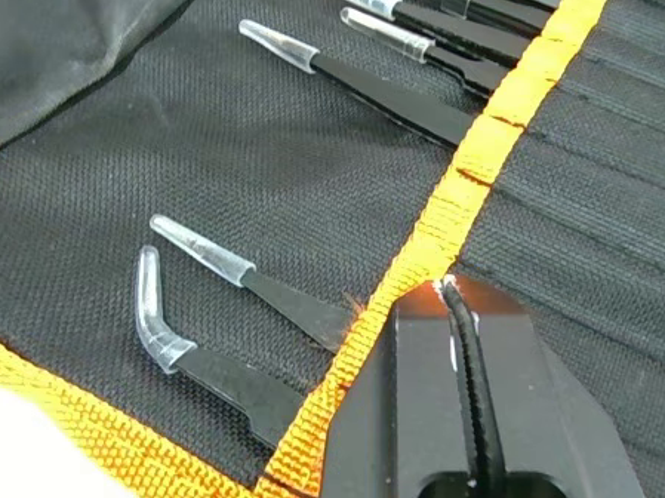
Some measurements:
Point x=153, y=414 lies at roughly 3.8 in from the camera.
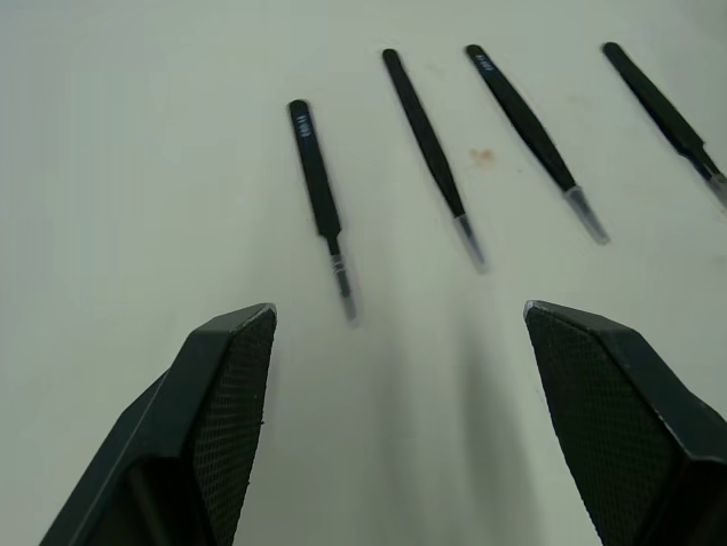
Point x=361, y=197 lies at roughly 6.6 in from the camera.
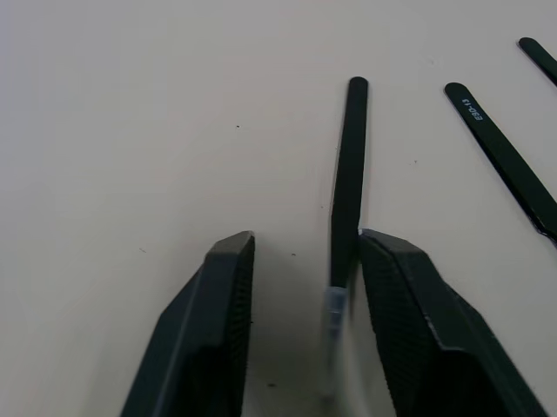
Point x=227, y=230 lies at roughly 4.1 in from the camera.
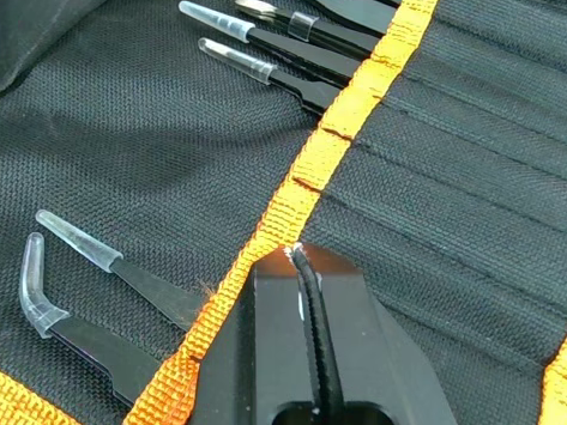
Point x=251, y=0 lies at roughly 5.9 in from the camera.
